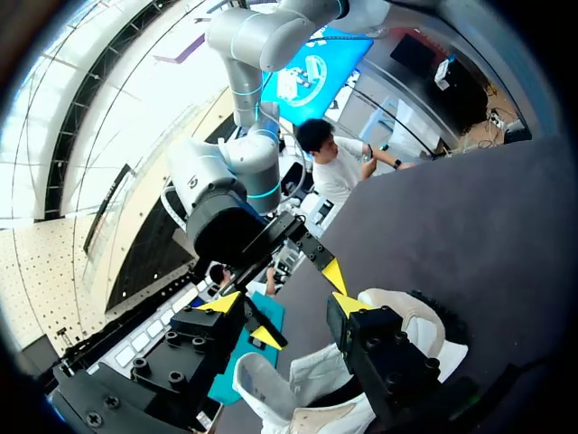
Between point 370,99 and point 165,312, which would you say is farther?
point 165,312

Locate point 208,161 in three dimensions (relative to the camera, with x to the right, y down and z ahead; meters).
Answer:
(-0.122, -0.093, 0.268)

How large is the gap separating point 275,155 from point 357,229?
36.8cm

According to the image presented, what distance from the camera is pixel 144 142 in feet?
12.762

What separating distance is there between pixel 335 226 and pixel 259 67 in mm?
699

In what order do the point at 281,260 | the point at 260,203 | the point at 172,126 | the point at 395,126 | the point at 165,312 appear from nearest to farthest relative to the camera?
the point at 260,203 → the point at 395,126 → the point at 281,260 → the point at 172,126 → the point at 165,312

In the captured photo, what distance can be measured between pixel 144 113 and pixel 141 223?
3.366 metres

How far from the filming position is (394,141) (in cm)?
173.7

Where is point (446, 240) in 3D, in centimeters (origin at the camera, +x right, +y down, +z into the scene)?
(22.5, 2.7, 19.9)

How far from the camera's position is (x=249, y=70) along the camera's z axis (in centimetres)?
35.8

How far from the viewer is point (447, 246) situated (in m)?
0.192

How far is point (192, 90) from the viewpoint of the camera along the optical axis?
381.3cm

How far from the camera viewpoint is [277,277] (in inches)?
92.21

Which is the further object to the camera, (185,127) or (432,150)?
(185,127)

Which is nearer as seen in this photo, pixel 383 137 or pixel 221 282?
pixel 221 282

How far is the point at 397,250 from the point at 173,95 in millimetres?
5619

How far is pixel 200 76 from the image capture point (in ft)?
11.847

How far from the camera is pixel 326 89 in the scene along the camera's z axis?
1223 mm

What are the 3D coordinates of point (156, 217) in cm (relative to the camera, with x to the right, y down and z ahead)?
(-438.5, -13.6, 535.0)

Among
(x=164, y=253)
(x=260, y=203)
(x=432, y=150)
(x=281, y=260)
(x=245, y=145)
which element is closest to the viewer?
(x=245, y=145)

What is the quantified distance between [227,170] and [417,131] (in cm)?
187.9

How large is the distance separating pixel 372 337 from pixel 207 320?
0.244 ft

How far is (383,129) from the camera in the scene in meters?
2.556
